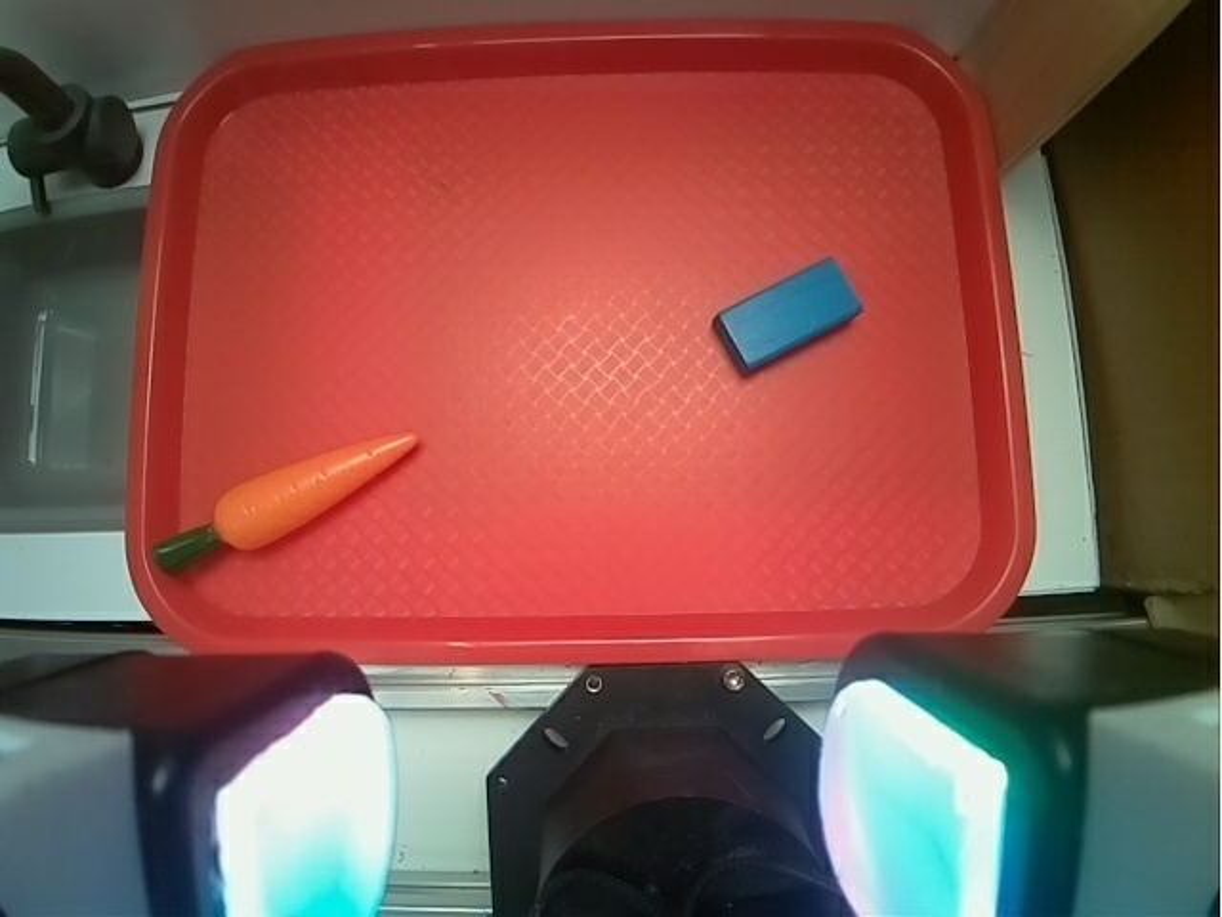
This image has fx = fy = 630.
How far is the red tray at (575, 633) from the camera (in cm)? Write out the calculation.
True size ≈ 41.3 cm
Edge pixels: (137, 350), (1016, 339)
Apparent size = √((1016 − 137)² + (350 − 339)²) = 879 px
Depth = focal length × true size ÷ apparent size = 630 × 41.3 ÷ 879 = 29.6 cm
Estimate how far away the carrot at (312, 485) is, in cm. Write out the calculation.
True size ≈ 13.4 cm
Edge pixels: (155, 564), (413, 435)
Apparent size = √((413 − 155)² + (564 − 435)²) = 288 px
Depth = focal length × true size ÷ apparent size = 630 × 13.4 ÷ 288 = 29.3 cm
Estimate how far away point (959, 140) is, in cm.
29.6
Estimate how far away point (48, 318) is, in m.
0.33
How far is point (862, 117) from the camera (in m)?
0.30
